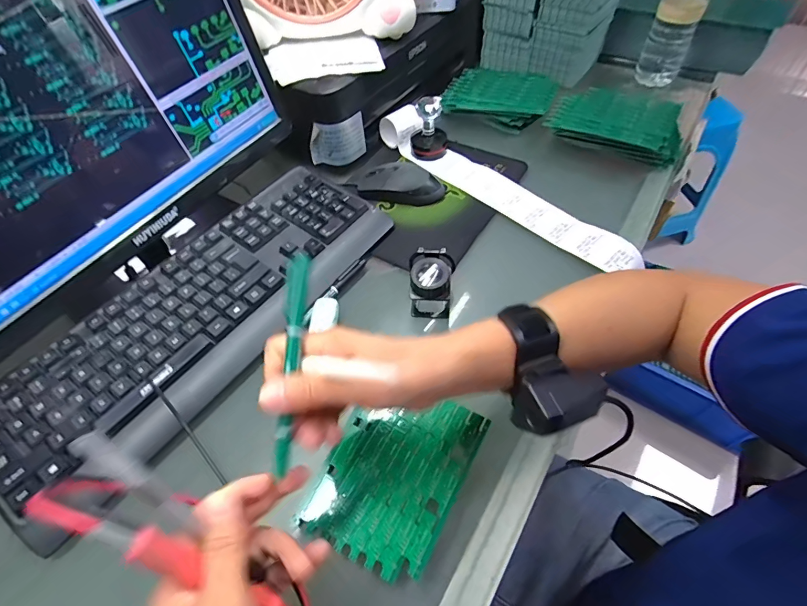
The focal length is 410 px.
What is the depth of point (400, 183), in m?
0.521
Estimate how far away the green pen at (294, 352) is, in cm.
26.0
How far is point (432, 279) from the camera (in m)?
0.398
